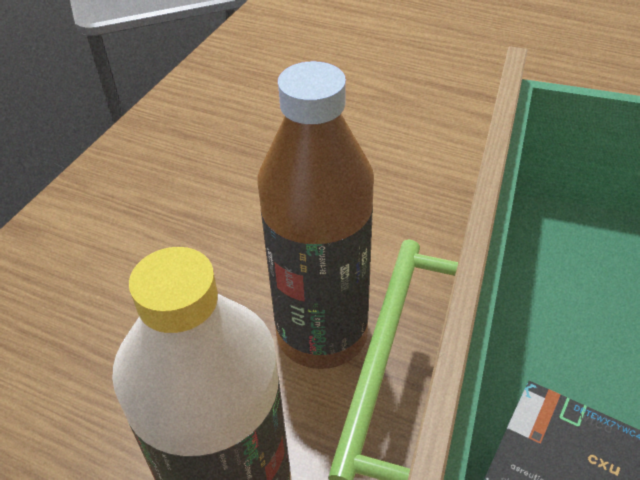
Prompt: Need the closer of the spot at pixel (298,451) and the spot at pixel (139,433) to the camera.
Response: the spot at pixel (139,433)

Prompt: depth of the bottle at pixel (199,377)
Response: 25.5 centimeters

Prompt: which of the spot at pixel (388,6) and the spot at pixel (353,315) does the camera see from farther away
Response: the spot at pixel (388,6)

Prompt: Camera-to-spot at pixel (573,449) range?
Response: 29.4 centimeters

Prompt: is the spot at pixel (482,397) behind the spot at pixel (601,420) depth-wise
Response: yes

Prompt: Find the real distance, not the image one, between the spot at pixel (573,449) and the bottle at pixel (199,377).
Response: 16.3 centimeters

